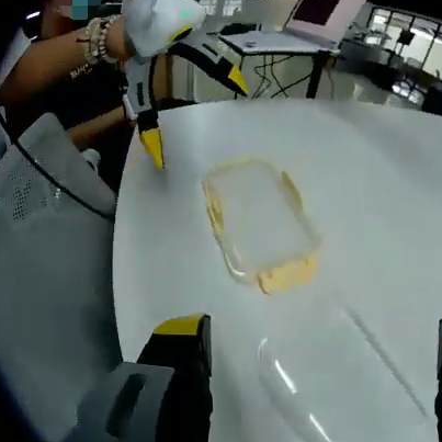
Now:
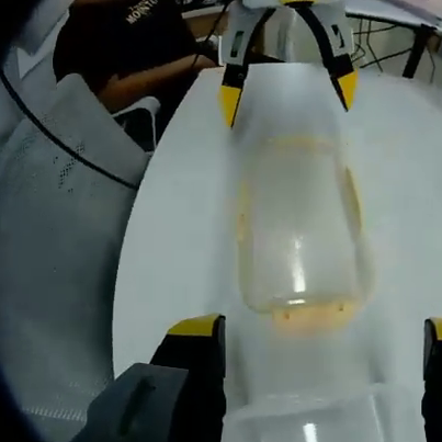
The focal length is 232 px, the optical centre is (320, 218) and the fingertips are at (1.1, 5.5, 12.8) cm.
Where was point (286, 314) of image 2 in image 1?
[270, 274]
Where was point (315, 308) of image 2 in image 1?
[288, 266]
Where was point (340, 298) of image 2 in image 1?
[304, 257]
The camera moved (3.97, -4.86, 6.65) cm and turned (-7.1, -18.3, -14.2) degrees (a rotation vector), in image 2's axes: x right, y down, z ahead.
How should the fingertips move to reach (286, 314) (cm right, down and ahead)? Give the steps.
In image 1: (270, 274)
Lens distortion: small
With the camera's turn undone = (270, 274) rotated by (7.1, 18.3, 14.2) degrees = (336, 239)
Disparity in y = 239 − 314 = -75 px
Pixels from centre = 239 − 218 = 21 px
Depth = (focal length × move down − pixels from centre × move ahead) / disparity = (232 × (-4.86) − 21 × 6.65) / (-75) = (-1127.52 − 139.65) / (-75) = -1267.17 / (-75) = 16.9 cm
Right of the camera ≈ -2.6 cm
Down from the camera ≈ 7.5 cm
From the fingertips = (right, down, depth) − fingertips = (-2.6, 7.5, 16.9) − (1.1, 5.5, 12.8) = (-3.7, 2.0, 4.1) cm
Would closing now pinch that exact spot? no
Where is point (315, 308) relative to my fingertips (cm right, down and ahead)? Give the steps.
In image 1: (288, 266)
Lens distortion: small
With the camera's turn undone = (288, 266) rotated by (7.1, 18.3, 14.2) degrees = (355, 237)
Disparity in y = 237 − 308 = -71 px
Pixels from centre = 237 − 218 = 19 px
Depth = (focal length × move down − pixels from centre × move ahead) / disparity = (232 × (-4.86) − 19 × 6.65) / (-71) = (-1127.52 − 126.35) / (-71) = -1253.87 / (-71) = 17.7 cm
Right of the camera ≈ -0.4 cm
Down from the camera ≈ 7.2 cm
From the fingertips = (right, down, depth) − fingertips = (-0.4, 7.2, 17.7) − (1.1, 5.5, 12.8) = (-1.5, 1.7, 4.9) cm
Would closing now pinch that exact spot? no
